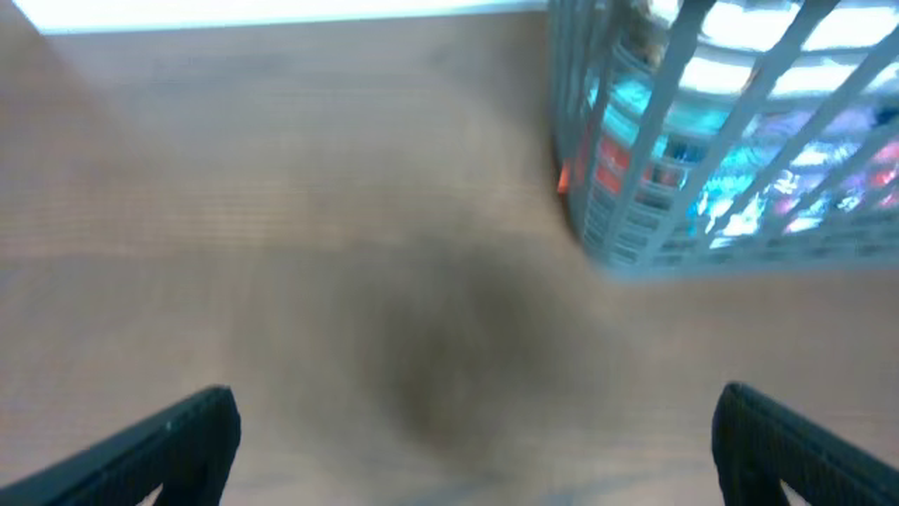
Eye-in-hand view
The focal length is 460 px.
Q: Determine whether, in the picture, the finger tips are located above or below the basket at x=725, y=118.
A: below
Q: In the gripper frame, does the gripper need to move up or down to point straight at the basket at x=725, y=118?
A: up
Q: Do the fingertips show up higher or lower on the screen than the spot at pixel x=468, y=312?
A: lower
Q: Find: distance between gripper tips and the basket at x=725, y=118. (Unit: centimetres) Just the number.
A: 18
